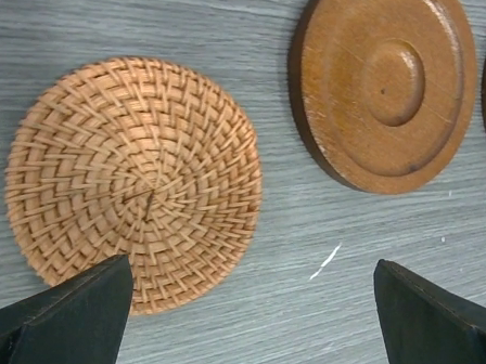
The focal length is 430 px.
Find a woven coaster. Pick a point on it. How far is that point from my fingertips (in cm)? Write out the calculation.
Where the fingertips would meet: pixel (252, 266), depth: about 14.9 cm
Woven coaster: pixel (133, 161), depth: about 15.9 cm
Ahead = object depth - fingertip depth = 15.9 - 14.9 = 1.0 cm
Right of the fingertips: about -4.4 cm
Down from the fingertips: about -3.8 cm
Distance = sqrt(ahead^2 + right^2 + down^2) = sqrt(1.0^2 + (-4.4)^2 + (-3.8)^2) = 5.9 cm
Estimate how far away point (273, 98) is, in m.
0.185
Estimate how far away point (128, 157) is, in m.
0.158
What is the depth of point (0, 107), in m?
0.141
